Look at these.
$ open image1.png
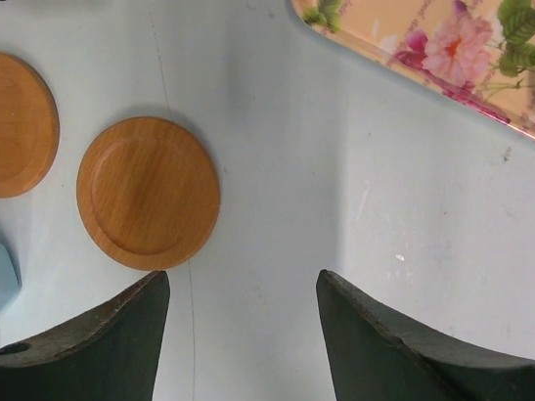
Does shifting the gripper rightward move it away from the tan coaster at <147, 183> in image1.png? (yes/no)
yes
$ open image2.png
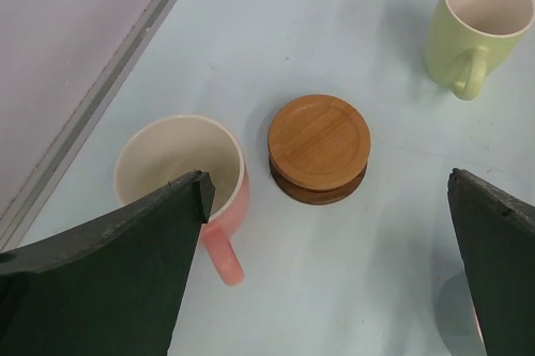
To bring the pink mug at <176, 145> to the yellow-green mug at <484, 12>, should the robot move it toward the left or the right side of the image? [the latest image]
right
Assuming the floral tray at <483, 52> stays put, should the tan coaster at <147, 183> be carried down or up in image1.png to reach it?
up
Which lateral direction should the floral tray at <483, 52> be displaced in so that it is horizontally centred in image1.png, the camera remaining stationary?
left
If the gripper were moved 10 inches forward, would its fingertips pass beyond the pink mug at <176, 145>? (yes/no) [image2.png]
yes
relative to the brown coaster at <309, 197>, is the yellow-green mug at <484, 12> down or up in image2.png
up
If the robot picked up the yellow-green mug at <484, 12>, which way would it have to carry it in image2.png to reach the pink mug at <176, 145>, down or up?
down
